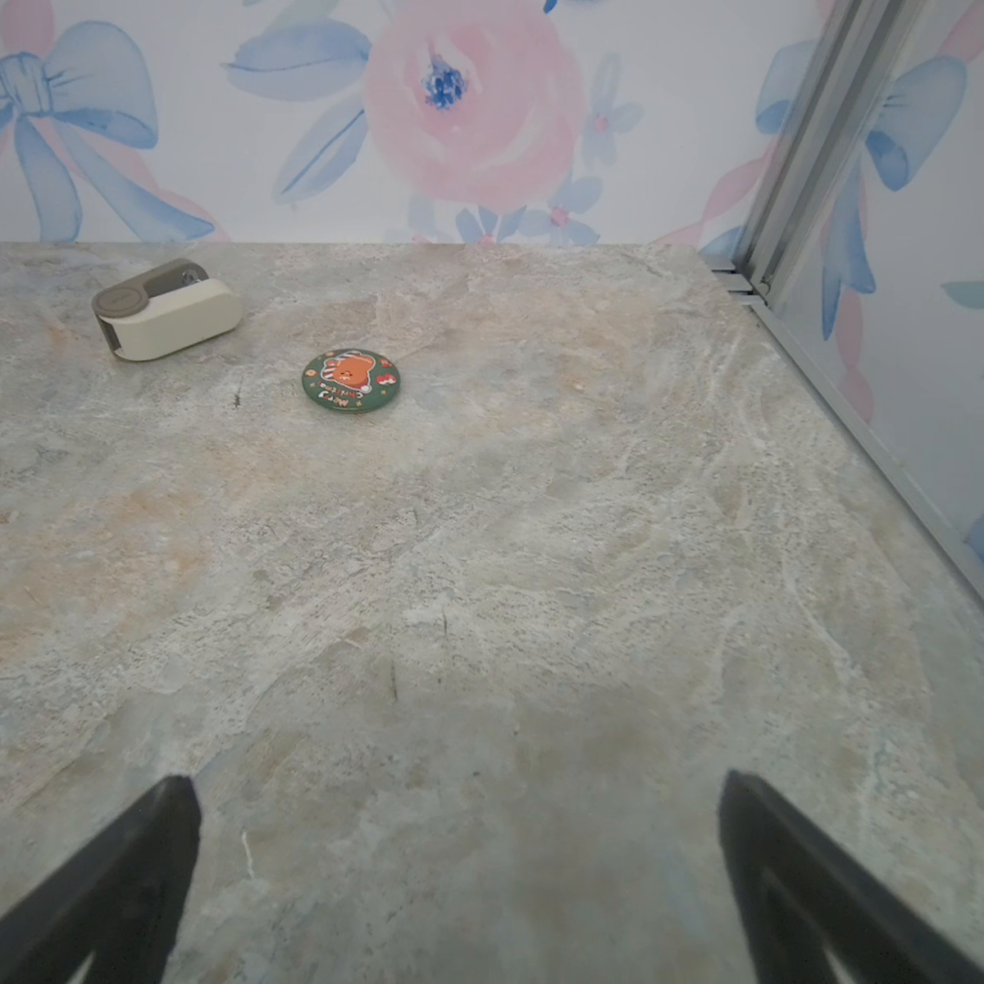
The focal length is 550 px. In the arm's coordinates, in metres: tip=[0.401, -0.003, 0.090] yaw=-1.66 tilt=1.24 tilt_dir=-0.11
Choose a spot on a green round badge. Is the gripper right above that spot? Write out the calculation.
Green round badge: at (352, 380)
Going straight down, the gripper lands at: (436, 901)
Error right in the picture ~ -0.046 m
Error up in the picture ~ 0.204 m
Picture right, in the arm's axes = (cos(yaw), sin(yaw)) = (cos(-1.66), sin(-1.66)) = (-0.089, -0.996)
Picture up, in the arm's axes = (-sin(yaw), cos(yaw)) = (0.996, -0.089)
Move = error right * picture right + error up * picture up = -0.046 * (-0.089, -0.996) + 0.204 * (0.996, -0.089) = (0.207, 0.028) m
Target = tip + move = (0.401, -0.003) + (0.207, 0.028) = (0.608, 0.025) m
Distance to move = sqrt(0.207**2 + 0.028**2) = 0.209 m
Lined up (within 0.02 m)? 0.209 >= 0.02, so no
